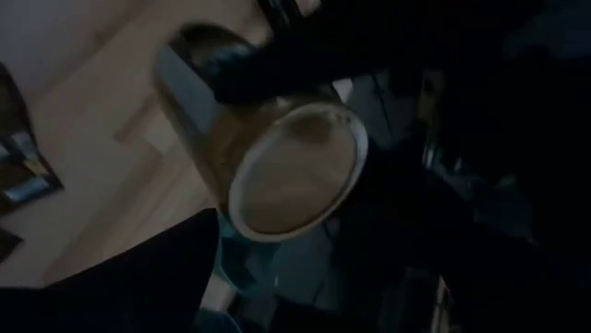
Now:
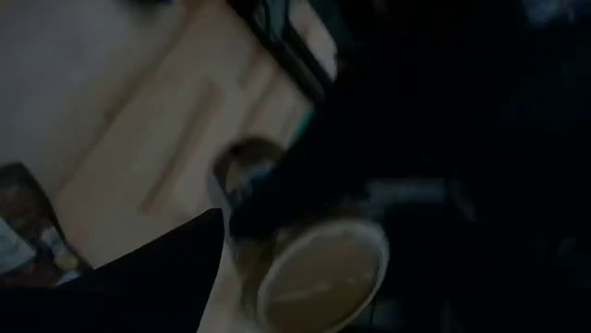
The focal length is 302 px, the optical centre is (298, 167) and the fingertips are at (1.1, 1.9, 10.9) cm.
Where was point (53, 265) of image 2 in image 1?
[22, 166]
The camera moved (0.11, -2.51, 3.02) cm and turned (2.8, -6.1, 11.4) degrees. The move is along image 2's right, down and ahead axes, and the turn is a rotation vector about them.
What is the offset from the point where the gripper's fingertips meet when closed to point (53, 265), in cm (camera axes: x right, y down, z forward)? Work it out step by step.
Same point in image 1: (22, 166)
Lens distortion: small
Without the rotation = (22, 166) rotated by (-2.8, 6.1, -11.4) degrees = (81, 227)
Parallax in y = 227 - 265 = -38 px
Pixels from centre = 227 - 167 = 60 px
Depth = (focal length * move down - pixels from centre * move ahead) / parallax = (302 * (-2.51) - 60 * 3.02) / (-38) = (-758.02 - 181.2) / (-38) = -939.22 / (-38) = 24.7 cm
Right of the camera: about -20.4 cm
Down from the camera: about 8.1 cm
From the fingertips = (right, down, depth) - fingertips = (-20.4, 8.1, 24.7) - (1.1, 1.9, 10.9) = (-21.5, 6.2, 13.8) cm
Between the fingers? no
